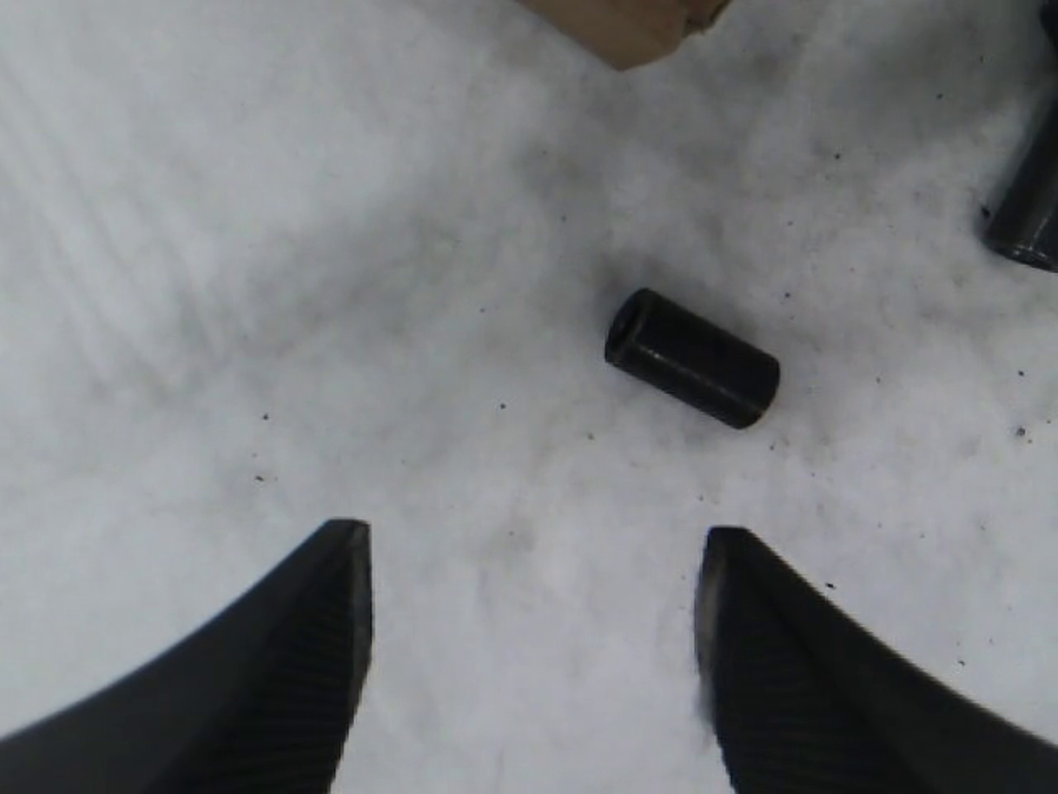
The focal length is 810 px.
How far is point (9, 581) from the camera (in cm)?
17.0
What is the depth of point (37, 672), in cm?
17.6
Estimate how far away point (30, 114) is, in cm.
15.0
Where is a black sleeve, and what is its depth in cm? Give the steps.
Position in the image: (693, 354)
Edges: (613, 318), (770, 400)
Span in pixels = √((770 − 613)² + (400 − 318)²) = 177 px
Actual span ≈ 3.6 cm
Distance = focal length × actual span / span in pixels = 810 × 3.6 / 177 = 16.5 cm
